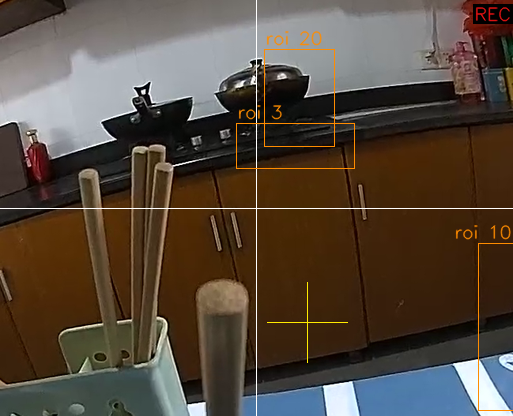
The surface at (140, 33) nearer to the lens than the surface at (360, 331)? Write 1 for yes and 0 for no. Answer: 0
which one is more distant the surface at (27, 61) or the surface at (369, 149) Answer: surface at (27, 61)
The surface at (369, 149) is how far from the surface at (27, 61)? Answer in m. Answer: 1.41
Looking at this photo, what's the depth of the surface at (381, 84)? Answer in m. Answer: 1.93
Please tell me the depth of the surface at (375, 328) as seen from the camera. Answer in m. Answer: 1.53
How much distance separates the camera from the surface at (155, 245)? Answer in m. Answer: 0.21
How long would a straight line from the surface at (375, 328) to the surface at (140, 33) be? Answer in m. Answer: 1.42
